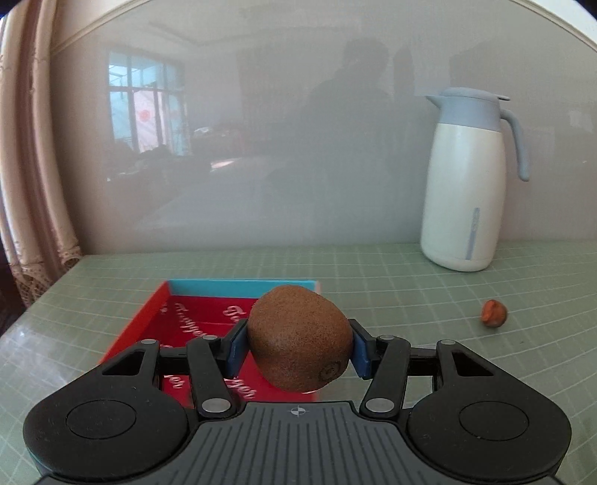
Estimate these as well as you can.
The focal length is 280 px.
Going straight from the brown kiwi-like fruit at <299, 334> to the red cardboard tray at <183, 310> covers 225 mm.
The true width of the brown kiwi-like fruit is 45 mm.
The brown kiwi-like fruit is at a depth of 109 mm.
